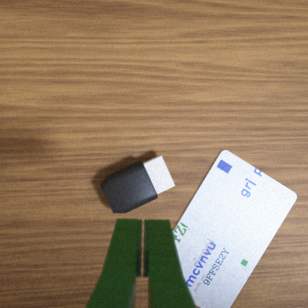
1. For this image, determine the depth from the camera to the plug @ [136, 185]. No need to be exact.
Approx. 17 cm
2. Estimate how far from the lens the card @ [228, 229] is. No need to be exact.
Approx. 19 cm
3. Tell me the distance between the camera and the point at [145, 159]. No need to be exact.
Approx. 18 cm
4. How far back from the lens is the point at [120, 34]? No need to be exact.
Approx. 17 cm
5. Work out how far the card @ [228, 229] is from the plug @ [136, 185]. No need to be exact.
Approx. 6 cm
